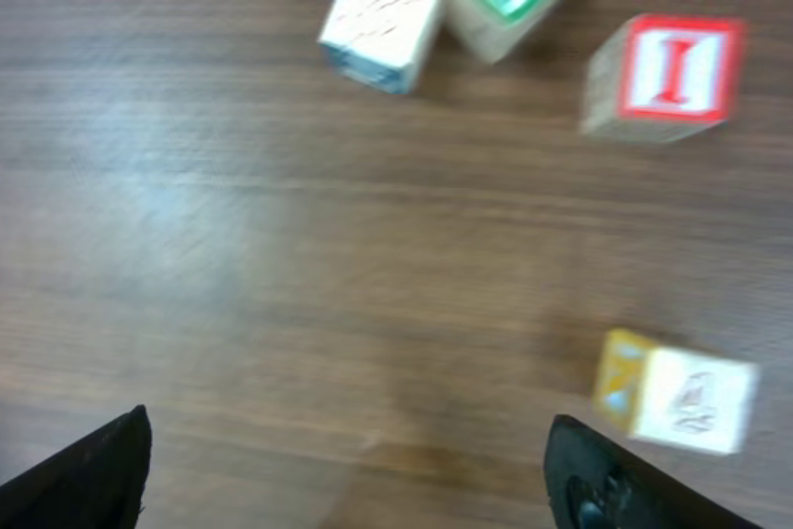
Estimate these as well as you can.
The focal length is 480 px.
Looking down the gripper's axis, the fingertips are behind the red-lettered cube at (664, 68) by 7.9 centimeters.
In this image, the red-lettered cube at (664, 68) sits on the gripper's right.
